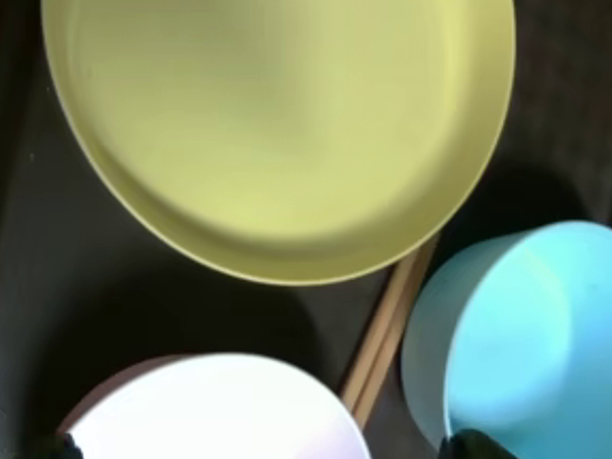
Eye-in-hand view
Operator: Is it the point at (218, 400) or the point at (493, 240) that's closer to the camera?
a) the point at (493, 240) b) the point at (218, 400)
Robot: b
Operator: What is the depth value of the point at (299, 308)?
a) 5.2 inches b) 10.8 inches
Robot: b
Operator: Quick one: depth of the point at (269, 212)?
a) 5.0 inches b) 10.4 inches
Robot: b
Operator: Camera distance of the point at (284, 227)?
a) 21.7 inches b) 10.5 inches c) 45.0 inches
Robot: b
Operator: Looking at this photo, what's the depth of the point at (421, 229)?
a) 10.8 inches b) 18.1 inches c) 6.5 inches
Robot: a
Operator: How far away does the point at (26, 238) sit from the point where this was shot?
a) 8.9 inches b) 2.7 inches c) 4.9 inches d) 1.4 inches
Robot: a
